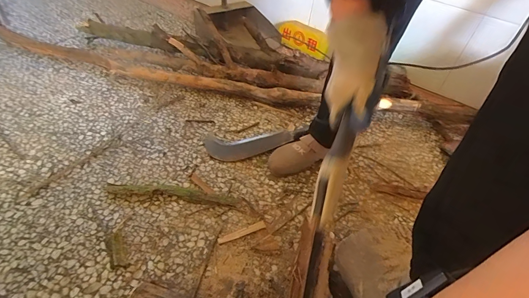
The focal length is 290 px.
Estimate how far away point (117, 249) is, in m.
0.566
